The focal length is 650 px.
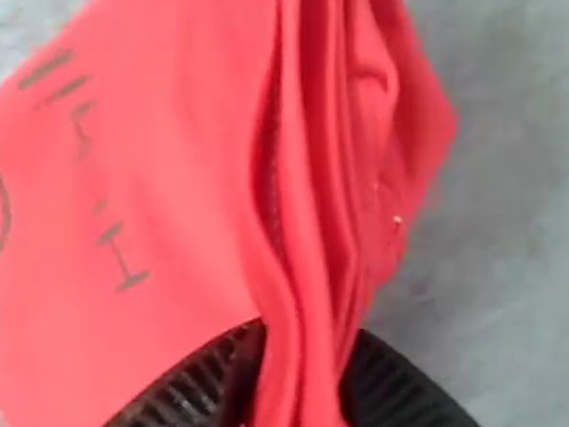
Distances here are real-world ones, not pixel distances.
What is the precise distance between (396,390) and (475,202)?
0.09m

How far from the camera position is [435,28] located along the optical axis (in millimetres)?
183

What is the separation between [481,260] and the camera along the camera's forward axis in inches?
7.52

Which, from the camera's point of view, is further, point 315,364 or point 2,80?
point 2,80

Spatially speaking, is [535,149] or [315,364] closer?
[315,364]

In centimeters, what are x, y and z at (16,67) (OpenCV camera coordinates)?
(-7.8, -4.3, 20.3)

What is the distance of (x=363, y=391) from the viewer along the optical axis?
0.11m

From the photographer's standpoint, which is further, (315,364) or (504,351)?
(504,351)

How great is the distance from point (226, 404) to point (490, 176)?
11.4cm

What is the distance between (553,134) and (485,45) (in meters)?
0.03

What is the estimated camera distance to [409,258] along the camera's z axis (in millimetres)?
194

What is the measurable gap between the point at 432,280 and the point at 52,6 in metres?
0.14

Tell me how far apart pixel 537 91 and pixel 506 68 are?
1.1 cm

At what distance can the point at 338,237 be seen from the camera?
4.75 inches

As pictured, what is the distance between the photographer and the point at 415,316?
0.646 feet

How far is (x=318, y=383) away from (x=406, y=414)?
0.02 metres

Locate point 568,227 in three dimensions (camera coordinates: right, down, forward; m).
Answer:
(0.082, 0.004, 0.186)

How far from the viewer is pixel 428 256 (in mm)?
193

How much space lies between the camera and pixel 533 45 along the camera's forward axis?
18.0cm

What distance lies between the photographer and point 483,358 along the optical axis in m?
0.20

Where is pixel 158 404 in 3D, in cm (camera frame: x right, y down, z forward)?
(-2.0, 3.0, 10.4)
